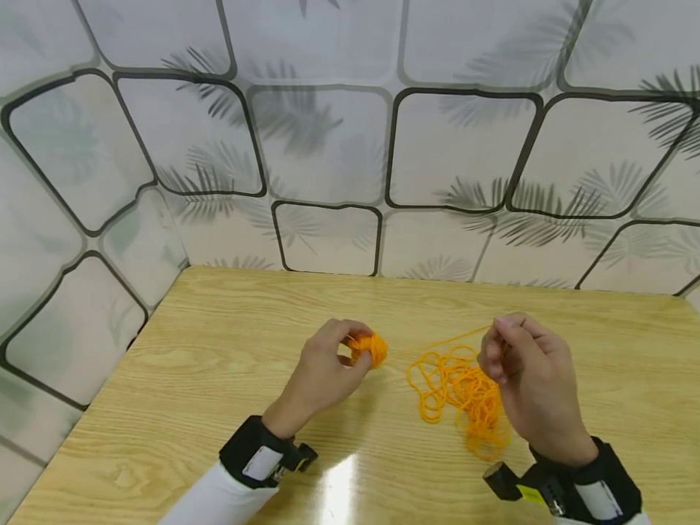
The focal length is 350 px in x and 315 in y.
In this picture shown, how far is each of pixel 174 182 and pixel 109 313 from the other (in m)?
0.246

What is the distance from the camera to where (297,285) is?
2.278 ft

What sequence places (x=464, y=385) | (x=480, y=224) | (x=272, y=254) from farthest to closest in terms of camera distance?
(x=272, y=254), (x=480, y=224), (x=464, y=385)

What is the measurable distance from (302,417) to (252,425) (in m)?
0.052

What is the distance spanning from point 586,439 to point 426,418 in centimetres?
24.1

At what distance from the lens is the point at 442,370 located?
0.549m

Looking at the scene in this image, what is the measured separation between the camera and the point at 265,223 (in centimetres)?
62.9

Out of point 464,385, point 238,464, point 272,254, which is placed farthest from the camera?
point 272,254

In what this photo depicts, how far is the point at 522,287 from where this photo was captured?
685 mm

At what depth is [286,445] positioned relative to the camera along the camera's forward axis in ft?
1.208

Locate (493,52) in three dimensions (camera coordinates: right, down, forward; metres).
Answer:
(0.167, -0.271, 0.405)

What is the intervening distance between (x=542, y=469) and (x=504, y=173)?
0.413 m

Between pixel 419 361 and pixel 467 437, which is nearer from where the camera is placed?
pixel 467 437

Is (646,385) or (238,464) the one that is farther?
(646,385)

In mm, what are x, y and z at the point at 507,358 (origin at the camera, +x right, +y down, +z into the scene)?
(155, 105, 343)

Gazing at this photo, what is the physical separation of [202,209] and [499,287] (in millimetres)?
579

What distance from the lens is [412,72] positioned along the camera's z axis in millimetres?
427

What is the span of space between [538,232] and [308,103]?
43.3cm

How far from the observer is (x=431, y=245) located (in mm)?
640

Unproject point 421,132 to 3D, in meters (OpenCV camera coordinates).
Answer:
(0.099, -0.199, 0.483)

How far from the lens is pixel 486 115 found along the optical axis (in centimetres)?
45.8

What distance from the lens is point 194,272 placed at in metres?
0.717

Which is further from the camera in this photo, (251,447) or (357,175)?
(357,175)
